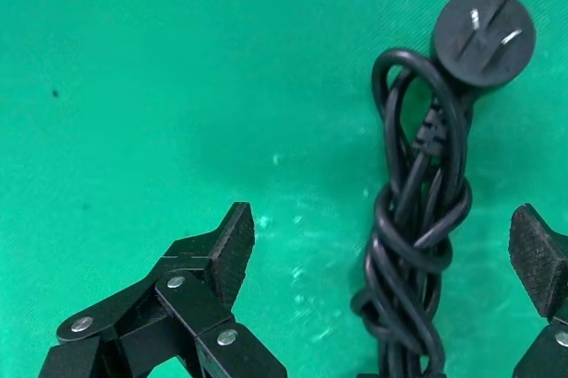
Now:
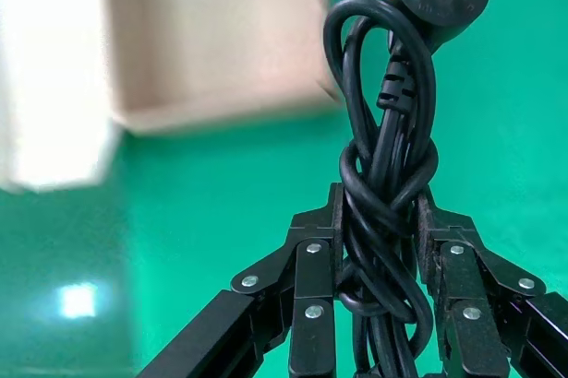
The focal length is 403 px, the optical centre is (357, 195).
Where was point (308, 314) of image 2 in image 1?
on the gripper
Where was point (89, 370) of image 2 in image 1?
out of view
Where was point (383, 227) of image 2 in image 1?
moved
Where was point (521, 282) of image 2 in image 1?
on the gripper
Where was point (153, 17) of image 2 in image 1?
out of view
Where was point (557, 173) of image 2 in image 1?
hidden
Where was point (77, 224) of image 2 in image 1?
out of view
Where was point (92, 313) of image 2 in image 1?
out of view
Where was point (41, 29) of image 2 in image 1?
out of view
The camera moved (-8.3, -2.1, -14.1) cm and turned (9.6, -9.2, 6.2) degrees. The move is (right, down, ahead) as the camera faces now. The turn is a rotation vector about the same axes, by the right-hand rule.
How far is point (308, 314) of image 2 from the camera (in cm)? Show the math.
In image 1: it moves with the camera, so can't triangulate
Depth by eye ~ 9.4 cm
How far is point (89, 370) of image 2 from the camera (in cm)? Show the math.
In image 1: out of view, so can't triangulate
Depth by eye ~ 40.6 cm
